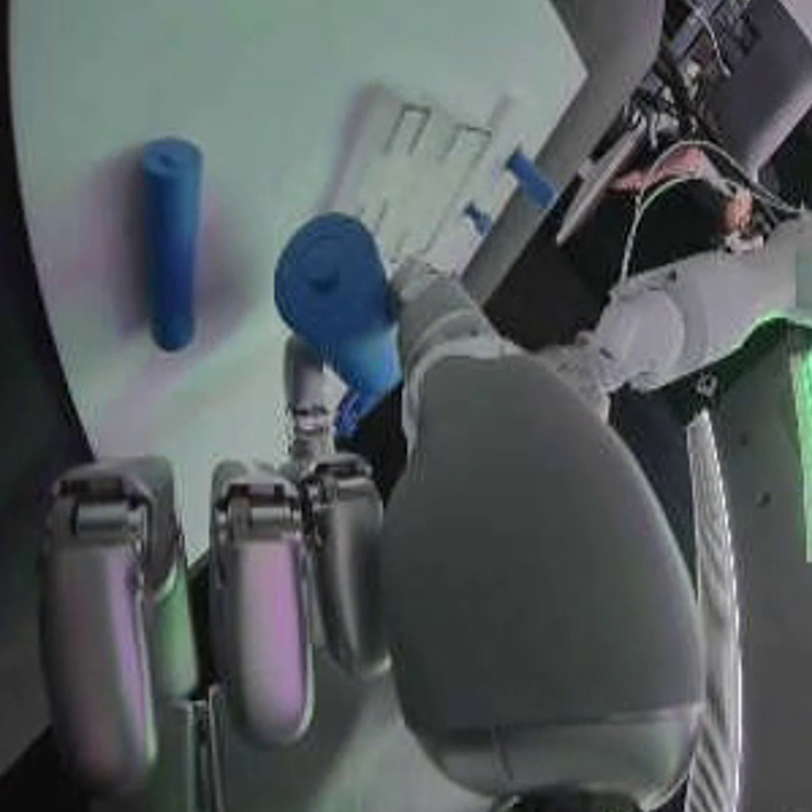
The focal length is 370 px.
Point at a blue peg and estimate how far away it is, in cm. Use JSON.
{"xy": [169, 240], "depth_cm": 7.2}
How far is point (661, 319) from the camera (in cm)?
36.0
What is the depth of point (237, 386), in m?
0.172
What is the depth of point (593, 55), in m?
0.235
